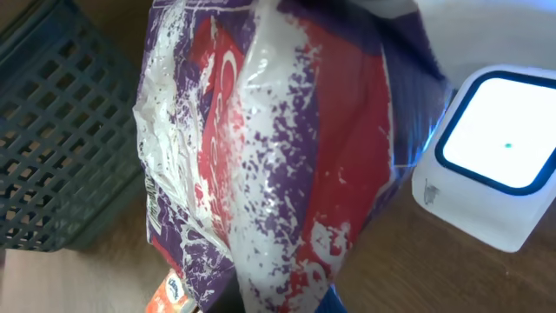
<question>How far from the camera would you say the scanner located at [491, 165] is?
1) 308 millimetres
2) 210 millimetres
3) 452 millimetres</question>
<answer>2) 210 millimetres</answer>
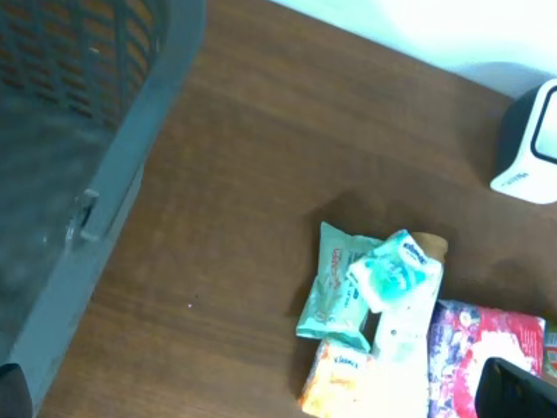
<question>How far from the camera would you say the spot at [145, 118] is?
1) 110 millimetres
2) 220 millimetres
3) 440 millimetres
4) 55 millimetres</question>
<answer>2) 220 millimetres</answer>
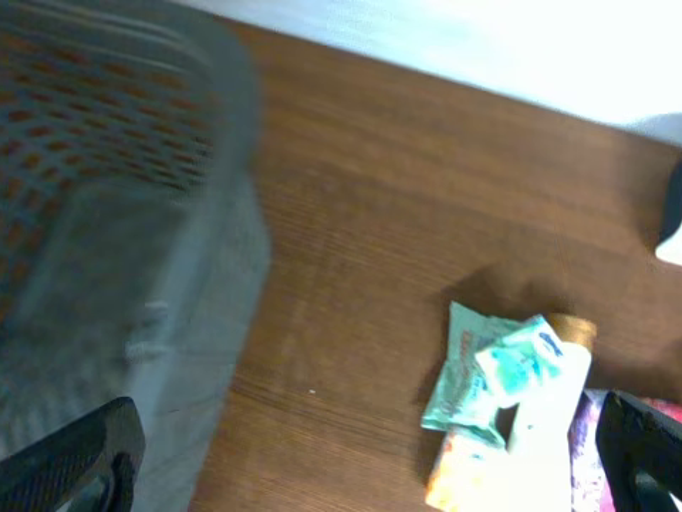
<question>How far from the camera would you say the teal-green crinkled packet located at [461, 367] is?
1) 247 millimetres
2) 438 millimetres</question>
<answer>2) 438 millimetres</answer>
